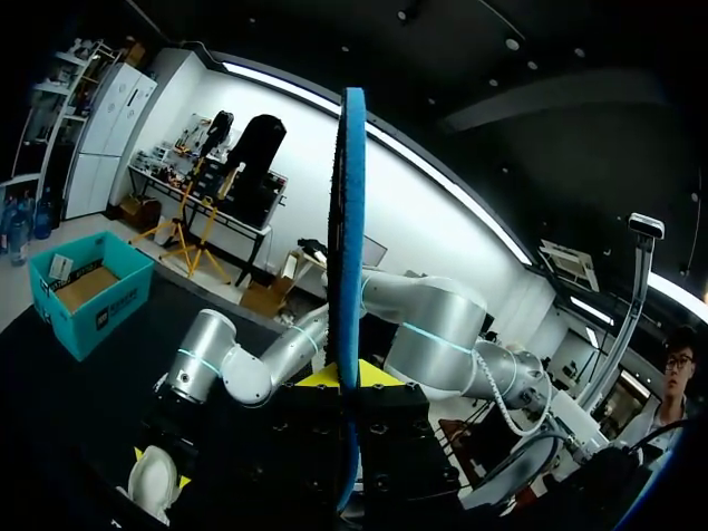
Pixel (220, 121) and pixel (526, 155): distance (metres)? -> 3.83 metres.
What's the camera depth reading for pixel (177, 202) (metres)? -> 2.61 metres.
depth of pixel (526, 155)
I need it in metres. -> 2.33 metres.
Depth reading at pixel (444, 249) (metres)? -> 3.63 metres.
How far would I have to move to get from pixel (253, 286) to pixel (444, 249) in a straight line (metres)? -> 2.88 metres.
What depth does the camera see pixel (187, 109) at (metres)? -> 2.25 metres.
